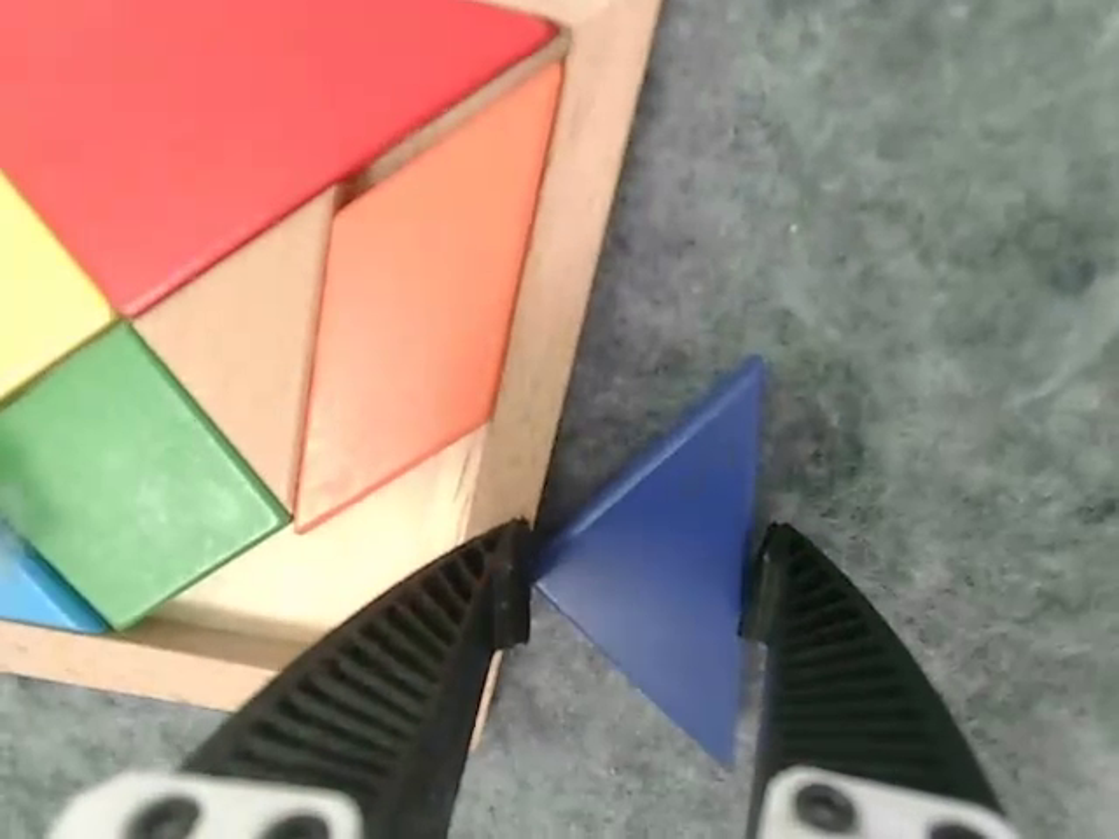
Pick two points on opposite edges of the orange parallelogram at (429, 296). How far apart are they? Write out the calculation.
True span ≈ 2.6 cm
Endpoints: (326, 275), (512, 313)
Apparent span = √((512 - 326)² + (313 - 275)²) = 190 px
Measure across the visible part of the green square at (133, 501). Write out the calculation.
True span ≈ 3.7 cm
Endpoints: (47, 373), (188, 584)
Apparent span = √((188 - 47)² + (584 - 373)²) = 254 px
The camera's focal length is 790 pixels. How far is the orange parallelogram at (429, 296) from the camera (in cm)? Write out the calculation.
Distance = focal length × true span / apparent span = 790 × 2.6 / 190 = 10.8 cm
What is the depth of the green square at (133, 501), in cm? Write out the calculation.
Distance = focal length × true span / apparent span = 790 × 3.7 / 254 = 11.5 cm
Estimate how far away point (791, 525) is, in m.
0.121
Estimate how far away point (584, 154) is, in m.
0.102
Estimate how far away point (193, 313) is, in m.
0.112
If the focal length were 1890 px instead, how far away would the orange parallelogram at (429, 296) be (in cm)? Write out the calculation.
Distance = focal length × true span / apparent span = 1890 × 2.6 / 190 = 25.9 cm
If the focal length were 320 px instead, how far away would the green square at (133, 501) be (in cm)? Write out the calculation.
Distance = focal length × true span / apparent span = 320 × 3.7 / 254 = 4.7 cm
